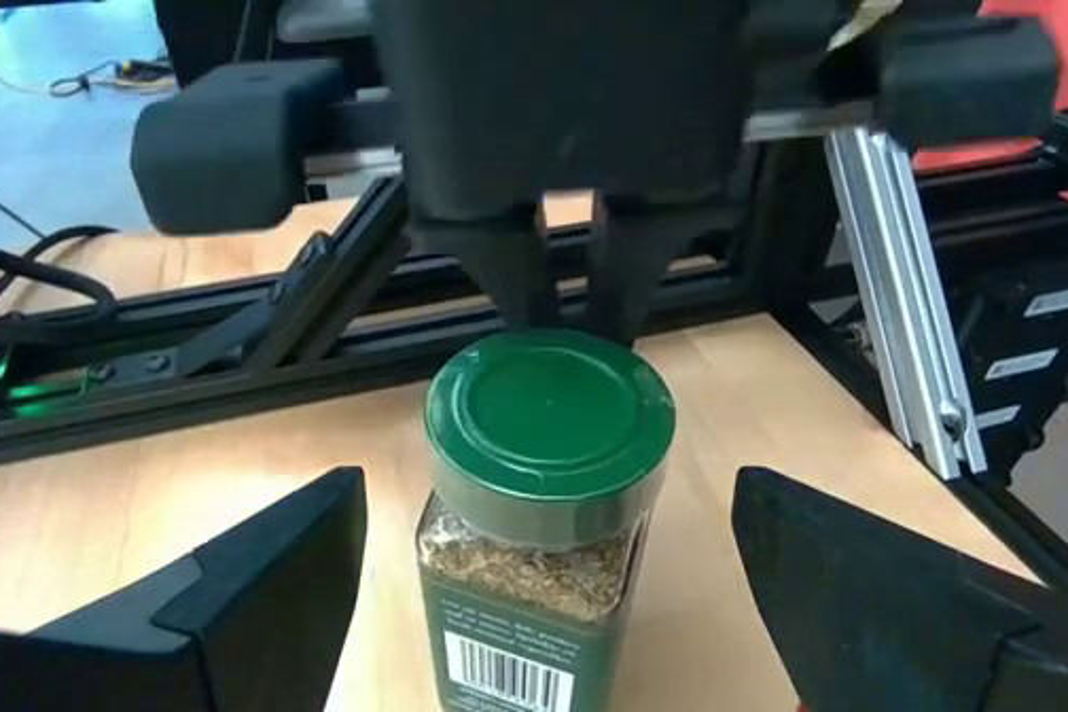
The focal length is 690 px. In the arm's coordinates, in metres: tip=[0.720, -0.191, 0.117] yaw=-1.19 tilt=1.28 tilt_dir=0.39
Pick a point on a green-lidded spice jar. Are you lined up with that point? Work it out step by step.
Green-lidded spice jar: at (547, 528)
Going straight down, the gripper lands at: (547, 529)
Offset right in the image ≈ 0.000 m
Offset up in the image ≈ 0.000 m
Image right, in the arm's axes = (cos(yaw), sin(yaw)) = (cos(-1.19), sin(-1.19)) = (0.372, -0.928)
Image up, in the arm's axes = (-sin(yaw), cos(yaw)) = (0.928, 0.372)
Move = offset right × image right + offset up × image up = 0.000 × (0.372, -0.928) + 0.000 × (0.928, 0.372) = (0.000, 0.000) m
Target = tip + move = (0.720, -0.191) + (0.000, 0.000) = (0.720, -0.191) m
Length of the move = √(0.000² + 0.000²) = 0.000 m
Lined up (within 0.02 m)? 0.000 < 0.02, so yes
